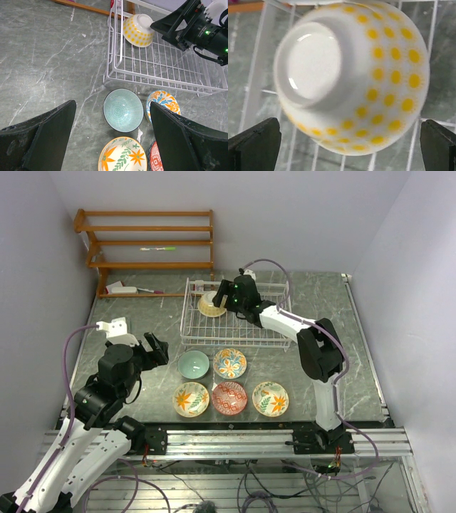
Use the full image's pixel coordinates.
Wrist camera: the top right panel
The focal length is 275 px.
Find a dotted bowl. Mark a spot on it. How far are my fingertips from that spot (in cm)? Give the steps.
Where the fingertips would meet: at (354, 122), depth ≈ 14.9 cm
Dotted bowl: at (362, 76), depth ≈ 15.9 cm
Ahead = object depth - fingertip depth = 15.9 - 14.9 = 1.0 cm
Right of the fingertips ≈ 0.4 cm
Down from the fingertips ≈ -2.6 cm
Total distance = √(ahead² + right² + down²) = √(1.0² + 0.4² + (-2.6)²) = 2.8 cm
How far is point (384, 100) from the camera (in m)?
0.167
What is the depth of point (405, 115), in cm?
17.9
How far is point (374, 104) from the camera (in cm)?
16.6
